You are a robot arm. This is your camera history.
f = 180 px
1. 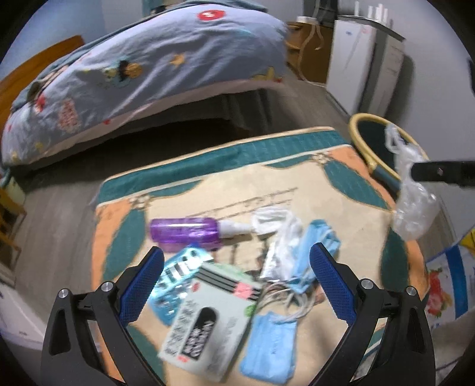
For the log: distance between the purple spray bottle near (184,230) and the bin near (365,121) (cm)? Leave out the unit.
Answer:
48.5
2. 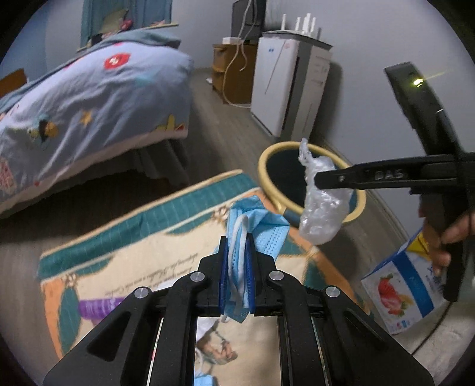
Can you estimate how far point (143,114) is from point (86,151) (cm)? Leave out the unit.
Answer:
19.7
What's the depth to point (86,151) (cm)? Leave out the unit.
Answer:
34.4
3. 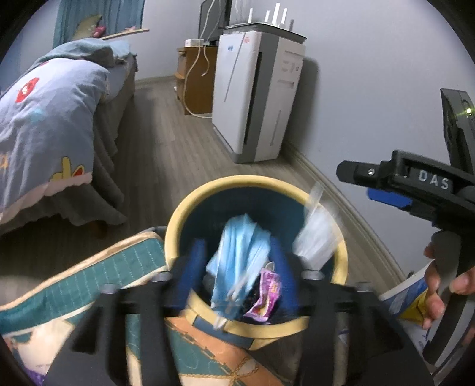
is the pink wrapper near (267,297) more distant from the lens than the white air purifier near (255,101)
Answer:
no
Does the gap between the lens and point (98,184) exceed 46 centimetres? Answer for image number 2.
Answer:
yes
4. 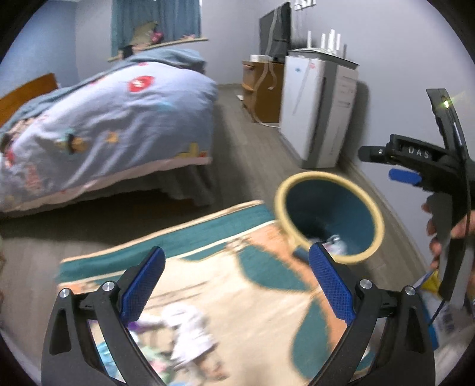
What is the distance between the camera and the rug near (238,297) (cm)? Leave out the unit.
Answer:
25.9
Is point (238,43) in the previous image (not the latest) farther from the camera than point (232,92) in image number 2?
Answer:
no
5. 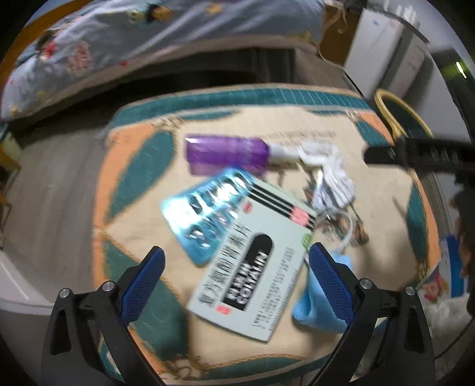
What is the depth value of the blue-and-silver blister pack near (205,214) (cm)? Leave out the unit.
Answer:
16.7
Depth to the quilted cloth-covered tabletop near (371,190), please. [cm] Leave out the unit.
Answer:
20.2
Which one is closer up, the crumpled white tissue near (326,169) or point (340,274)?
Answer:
point (340,274)
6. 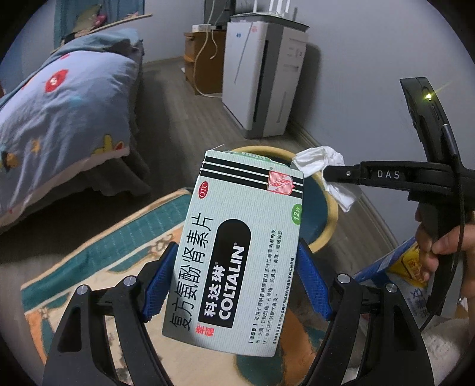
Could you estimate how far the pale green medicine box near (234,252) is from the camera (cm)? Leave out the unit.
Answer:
10.0
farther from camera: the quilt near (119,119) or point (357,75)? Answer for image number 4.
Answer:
point (357,75)
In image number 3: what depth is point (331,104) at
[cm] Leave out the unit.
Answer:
57.0
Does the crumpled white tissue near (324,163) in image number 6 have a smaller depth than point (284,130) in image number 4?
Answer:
yes
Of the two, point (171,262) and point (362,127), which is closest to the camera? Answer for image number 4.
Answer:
point (171,262)
